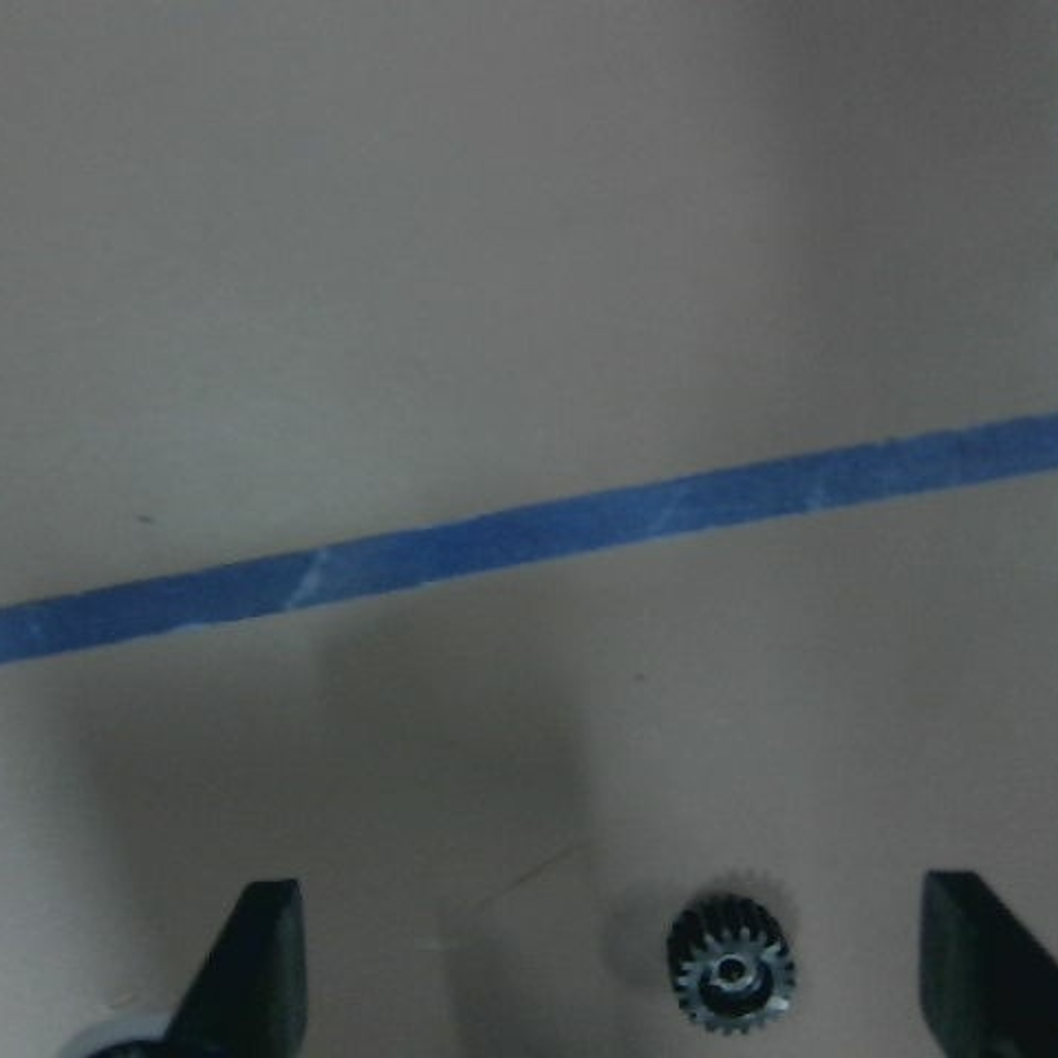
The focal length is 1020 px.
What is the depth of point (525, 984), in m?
0.192
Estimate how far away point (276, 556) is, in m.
0.175
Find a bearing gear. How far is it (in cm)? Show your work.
Location: (728, 948)
Edges: (671, 980), (788, 947)
Size in the image = sqrt((788 - 671)**2 + (980 - 947)**2) = 122 px
Physical size ~ 2.2 cm
Distance from the camera = focal length * physical size / size in the image = 1020 * 2.2 / 122 = 18.4 cm
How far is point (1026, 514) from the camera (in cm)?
17.4
